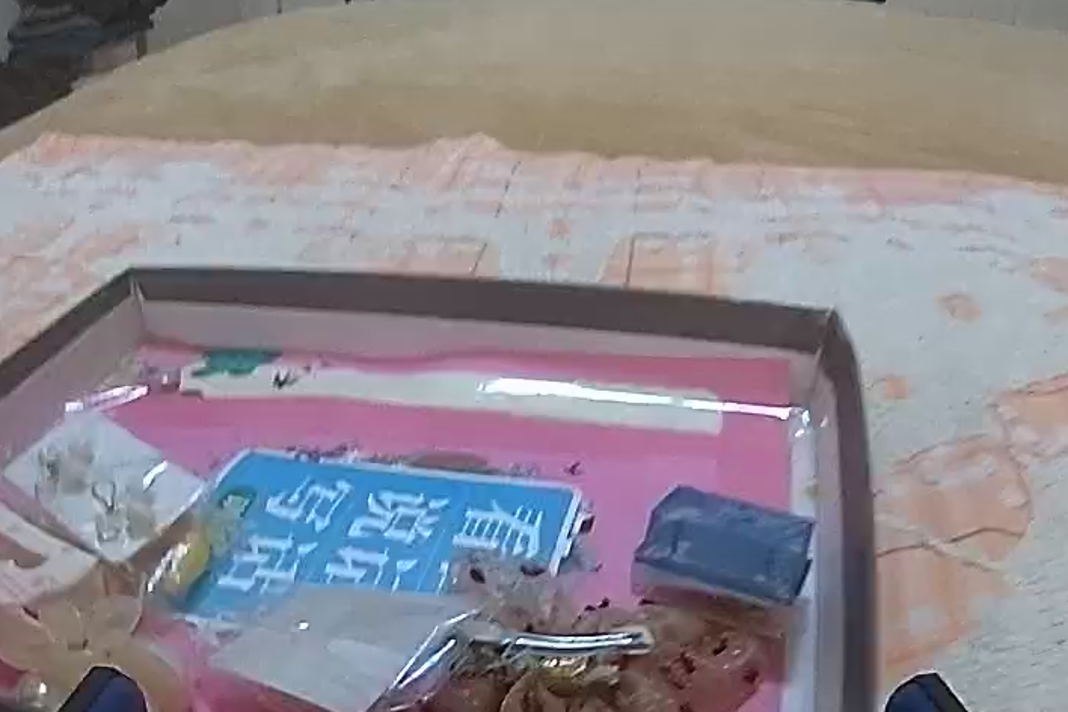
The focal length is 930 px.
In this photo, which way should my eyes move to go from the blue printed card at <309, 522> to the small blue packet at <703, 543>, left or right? Right.
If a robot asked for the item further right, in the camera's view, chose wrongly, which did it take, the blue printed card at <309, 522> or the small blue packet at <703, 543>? The blue printed card.
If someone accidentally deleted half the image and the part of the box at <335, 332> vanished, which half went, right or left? Left.
